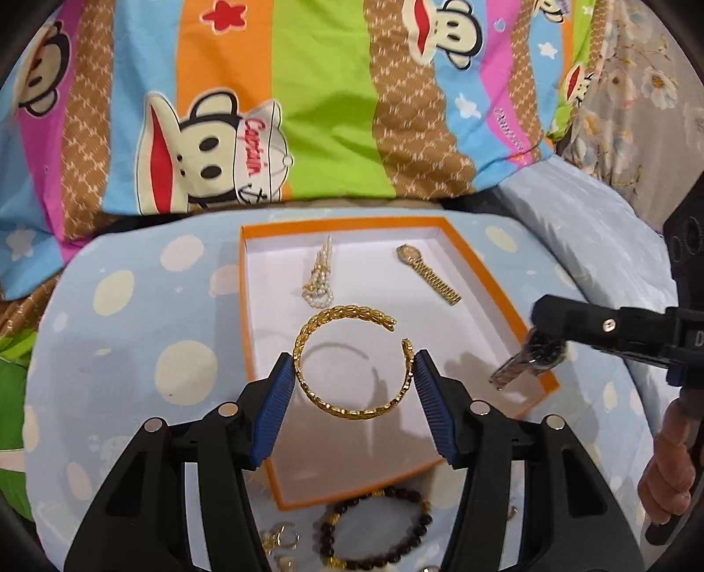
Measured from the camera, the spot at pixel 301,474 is 13cm away.
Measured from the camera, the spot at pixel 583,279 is 28cm away.
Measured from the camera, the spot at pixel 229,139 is 28cm away.
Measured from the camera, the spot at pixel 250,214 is 27cm away.
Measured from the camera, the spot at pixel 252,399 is 8cm away.
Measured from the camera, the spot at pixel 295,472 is 13cm away.
